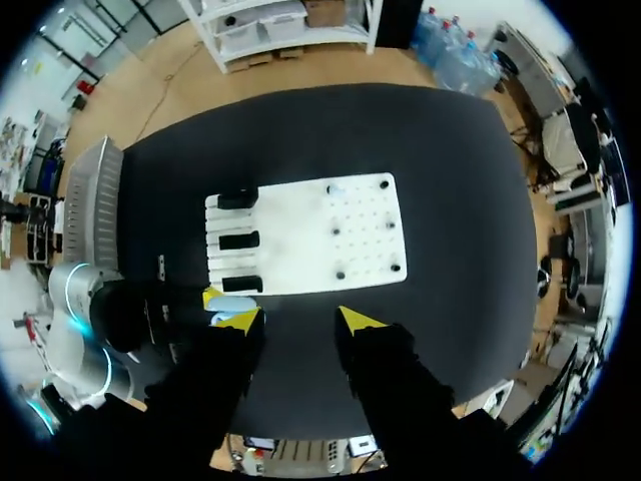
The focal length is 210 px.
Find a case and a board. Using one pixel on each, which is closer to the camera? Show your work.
Case: at (232, 304), depth ≈ 17.4 cm
Board: at (321, 235), depth ≈ 29.5 cm
Comparison: 17.4 < 29.5
Answer: case
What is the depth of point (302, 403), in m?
0.278
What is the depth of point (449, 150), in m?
0.294
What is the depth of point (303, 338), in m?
0.290
